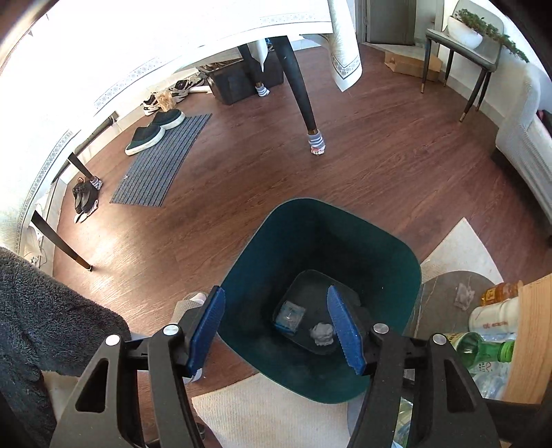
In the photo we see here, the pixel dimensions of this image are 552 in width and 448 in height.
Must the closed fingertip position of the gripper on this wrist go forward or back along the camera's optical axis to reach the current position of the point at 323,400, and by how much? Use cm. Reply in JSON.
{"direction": "forward", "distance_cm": 4.3}

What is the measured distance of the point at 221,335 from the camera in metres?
0.228

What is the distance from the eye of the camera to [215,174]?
2.388 ft

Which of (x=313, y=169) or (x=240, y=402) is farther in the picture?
(x=313, y=169)

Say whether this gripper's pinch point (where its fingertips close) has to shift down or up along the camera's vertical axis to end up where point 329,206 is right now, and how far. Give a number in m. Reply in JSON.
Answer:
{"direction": "up", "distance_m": 0.071}

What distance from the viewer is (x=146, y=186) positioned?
0.782 m

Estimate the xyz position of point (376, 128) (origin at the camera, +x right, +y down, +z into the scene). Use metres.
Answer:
(0.405, -0.419, 0.710)

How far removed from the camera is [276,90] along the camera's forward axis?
3.078ft

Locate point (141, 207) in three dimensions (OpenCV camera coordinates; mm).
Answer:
(-546, -99, 736)

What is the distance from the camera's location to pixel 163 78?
0.249 meters

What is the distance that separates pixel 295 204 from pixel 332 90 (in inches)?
36.92

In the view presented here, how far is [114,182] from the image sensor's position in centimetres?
87.0

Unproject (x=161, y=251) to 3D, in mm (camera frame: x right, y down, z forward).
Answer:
(-378, 62, 632)

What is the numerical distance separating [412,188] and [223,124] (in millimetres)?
824

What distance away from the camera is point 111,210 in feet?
2.560

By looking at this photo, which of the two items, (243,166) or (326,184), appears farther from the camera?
(243,166)

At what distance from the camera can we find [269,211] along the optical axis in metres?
0.623

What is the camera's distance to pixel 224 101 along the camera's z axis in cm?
91.5

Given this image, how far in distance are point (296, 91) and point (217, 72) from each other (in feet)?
1.778

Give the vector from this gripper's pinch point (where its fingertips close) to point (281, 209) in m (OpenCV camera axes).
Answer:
(0.007, -0.067, 0.159)

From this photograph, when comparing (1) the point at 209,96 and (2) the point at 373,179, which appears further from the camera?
(1) the point at 209,96

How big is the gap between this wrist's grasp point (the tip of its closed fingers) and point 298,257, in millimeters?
325

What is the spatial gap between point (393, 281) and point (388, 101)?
3.149ft

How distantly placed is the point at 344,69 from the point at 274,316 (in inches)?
23.07

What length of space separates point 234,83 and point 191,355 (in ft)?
3.618

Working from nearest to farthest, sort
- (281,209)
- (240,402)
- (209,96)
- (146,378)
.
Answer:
(281,209), (240,402), (146,378), (209,96)

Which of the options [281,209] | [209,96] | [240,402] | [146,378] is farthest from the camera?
[209,96]
